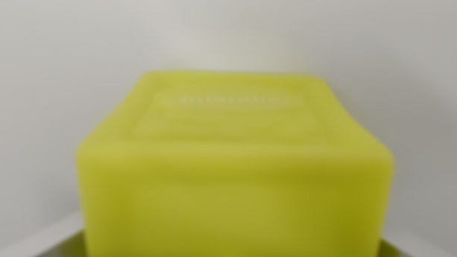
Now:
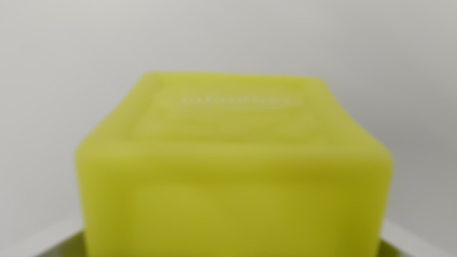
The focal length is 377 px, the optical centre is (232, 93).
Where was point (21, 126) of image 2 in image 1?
out of view
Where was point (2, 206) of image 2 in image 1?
out of view
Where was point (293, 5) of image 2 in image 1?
[398, 36]
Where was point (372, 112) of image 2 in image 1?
out of view
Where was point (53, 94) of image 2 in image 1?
out of view
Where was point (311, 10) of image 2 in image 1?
[448, 50]
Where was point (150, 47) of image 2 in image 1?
[19, 142]
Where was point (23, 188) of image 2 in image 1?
out of view
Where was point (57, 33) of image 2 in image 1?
out of view
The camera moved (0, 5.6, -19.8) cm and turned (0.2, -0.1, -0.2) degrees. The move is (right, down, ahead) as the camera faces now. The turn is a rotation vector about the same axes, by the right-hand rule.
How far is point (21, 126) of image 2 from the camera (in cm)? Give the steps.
Match in image 1: out of view, so can't triangulate
Depth by eye: about 34.2 cm
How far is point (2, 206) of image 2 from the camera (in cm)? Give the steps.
Match in image 1: out of view, so can't triangulate
Depth by eye: about 36.4 cm
